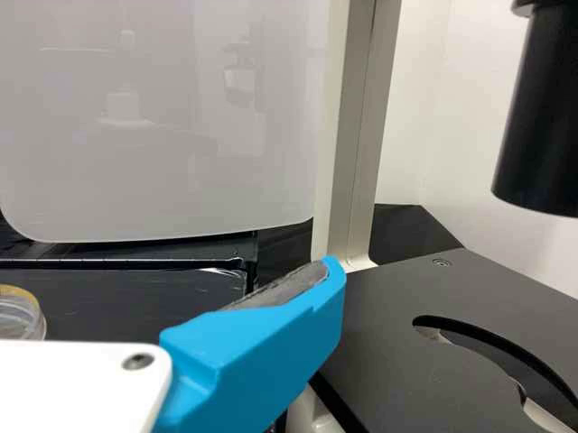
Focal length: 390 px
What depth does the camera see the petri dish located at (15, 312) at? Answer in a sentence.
I'd say 230 mm.
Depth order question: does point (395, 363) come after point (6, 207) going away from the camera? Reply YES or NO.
NO
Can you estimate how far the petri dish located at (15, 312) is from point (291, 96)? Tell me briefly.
About 236 mm.
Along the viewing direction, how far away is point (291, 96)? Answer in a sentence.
The depth is 315 mm.
